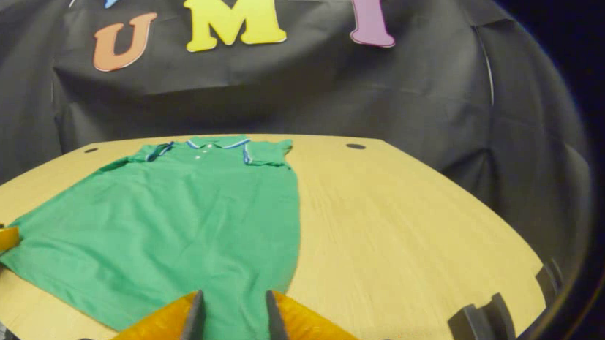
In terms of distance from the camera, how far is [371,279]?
183 mm

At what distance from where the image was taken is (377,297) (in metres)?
0.162

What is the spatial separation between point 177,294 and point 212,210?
0.143 meters

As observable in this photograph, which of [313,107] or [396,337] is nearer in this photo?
[396,337]

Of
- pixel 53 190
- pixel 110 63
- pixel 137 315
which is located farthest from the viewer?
pixel 110 63

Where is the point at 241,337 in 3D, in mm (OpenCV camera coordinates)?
(-32, 126, 114)

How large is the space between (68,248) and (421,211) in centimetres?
46.8

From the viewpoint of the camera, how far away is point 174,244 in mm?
203

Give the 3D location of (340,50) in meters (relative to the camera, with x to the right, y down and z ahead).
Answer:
(0.152, -0.439, 0.660)

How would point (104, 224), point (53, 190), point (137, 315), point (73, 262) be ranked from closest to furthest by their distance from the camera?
point (137, 315) < point (73, 262) < point (104, 224) < point (53, 190)

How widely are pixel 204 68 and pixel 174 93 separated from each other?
0.149 metres

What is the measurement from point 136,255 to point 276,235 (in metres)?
0.151

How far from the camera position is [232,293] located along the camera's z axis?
154 millimetres

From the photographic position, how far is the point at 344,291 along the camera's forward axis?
169mm

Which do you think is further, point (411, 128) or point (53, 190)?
point (411, 128)

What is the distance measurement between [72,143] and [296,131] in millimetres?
997

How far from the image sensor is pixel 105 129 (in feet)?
2.281

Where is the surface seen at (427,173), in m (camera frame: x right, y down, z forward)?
(0.286, -0.001, 0.471)

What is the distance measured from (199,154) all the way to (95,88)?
0.702m

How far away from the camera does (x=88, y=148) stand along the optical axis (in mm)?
605

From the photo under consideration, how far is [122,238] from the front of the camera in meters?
0.193

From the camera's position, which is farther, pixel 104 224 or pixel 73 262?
pixel 104 224

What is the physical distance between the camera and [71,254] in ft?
0.465
